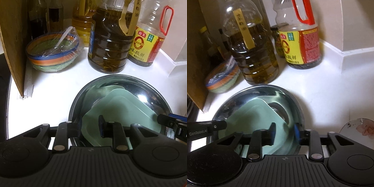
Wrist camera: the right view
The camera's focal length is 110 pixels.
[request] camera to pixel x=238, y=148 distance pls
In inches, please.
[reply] 2.6 inches
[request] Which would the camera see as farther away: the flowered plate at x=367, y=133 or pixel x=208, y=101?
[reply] pixel x=208, y=101
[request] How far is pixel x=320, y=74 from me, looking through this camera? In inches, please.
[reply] 10.9 inches
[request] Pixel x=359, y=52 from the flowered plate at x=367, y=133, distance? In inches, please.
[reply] 8.7 inches
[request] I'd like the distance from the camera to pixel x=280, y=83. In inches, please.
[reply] 11.6 inches
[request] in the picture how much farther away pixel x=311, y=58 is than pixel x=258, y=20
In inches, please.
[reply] 2.7 inches
